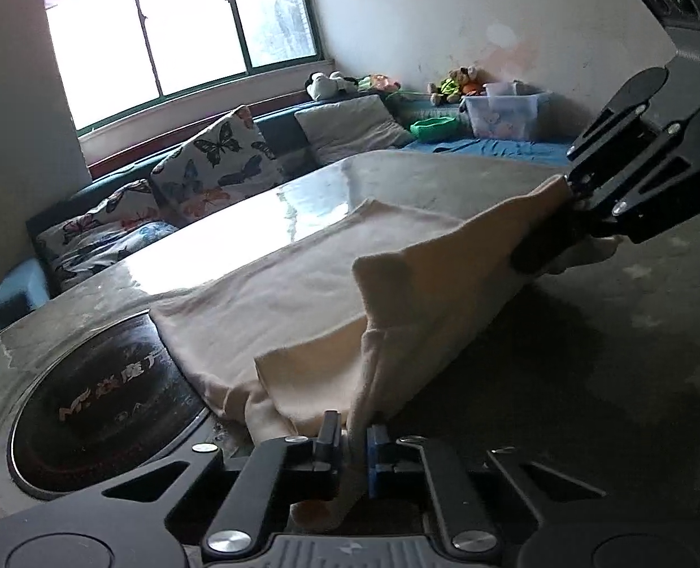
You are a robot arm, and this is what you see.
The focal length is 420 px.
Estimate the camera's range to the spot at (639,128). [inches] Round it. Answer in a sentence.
From the viewpoint of this photo, the spot at (639,128) is 7 inches away.
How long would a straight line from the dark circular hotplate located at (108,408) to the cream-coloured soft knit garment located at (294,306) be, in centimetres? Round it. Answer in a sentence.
The direct distance between the dark circular hotplate located at (108,408) and the cream-coloured soft knit garment located at (294,306) works out to 17 centimetres.
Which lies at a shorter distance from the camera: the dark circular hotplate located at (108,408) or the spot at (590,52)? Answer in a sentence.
Of the spot at (590,52) and the dark circular hotplate located at (108,408), the one nearer the lens is the dark circular hotplate located at (108,408).
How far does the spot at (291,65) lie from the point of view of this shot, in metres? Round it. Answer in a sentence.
The spot at (291,65) lies at roughly 2.96 metres from the camera.
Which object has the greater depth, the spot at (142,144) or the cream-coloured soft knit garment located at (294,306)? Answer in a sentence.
Between the spot at (142,144) and the cream-coloured soft knit garment located at (294,306), the one lying at greater depth is the spot at (142,144).
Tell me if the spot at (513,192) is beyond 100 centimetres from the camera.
nope
